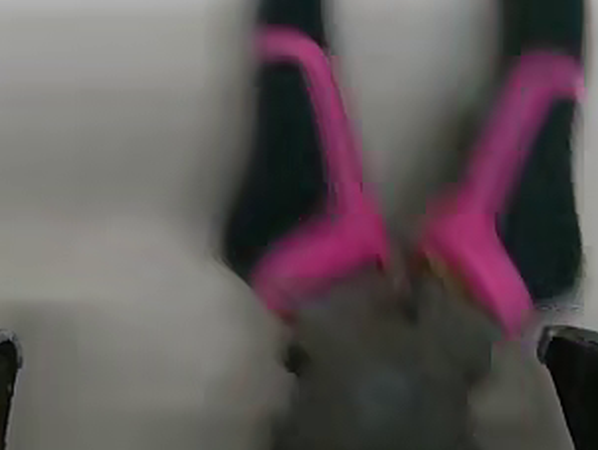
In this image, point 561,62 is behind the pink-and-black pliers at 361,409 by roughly 0.04m.
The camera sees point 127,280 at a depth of 0.11m.
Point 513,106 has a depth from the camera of 0.12m.
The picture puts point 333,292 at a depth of 0.10m.
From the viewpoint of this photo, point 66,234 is 0.11m away.
